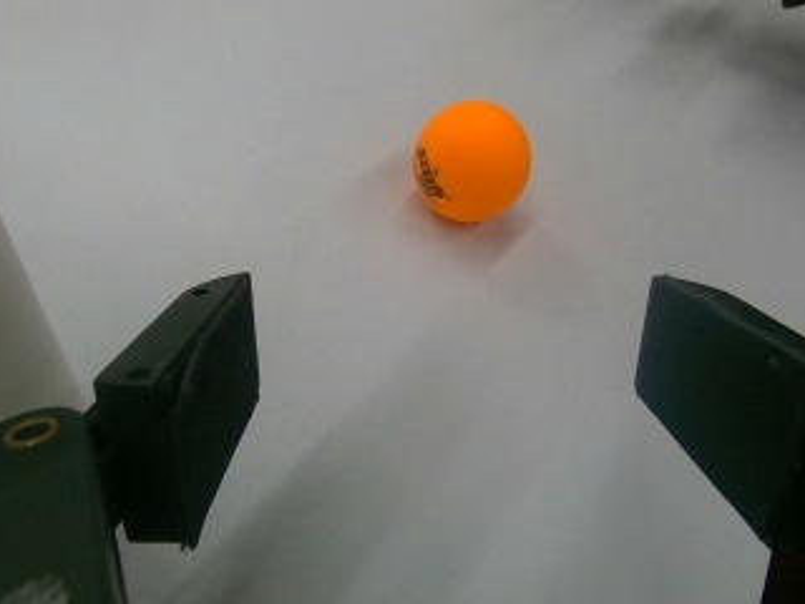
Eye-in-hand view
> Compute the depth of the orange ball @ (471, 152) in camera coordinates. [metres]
0.172m from the camera.
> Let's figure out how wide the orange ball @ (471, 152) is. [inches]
About 1.5in, judging by the image.
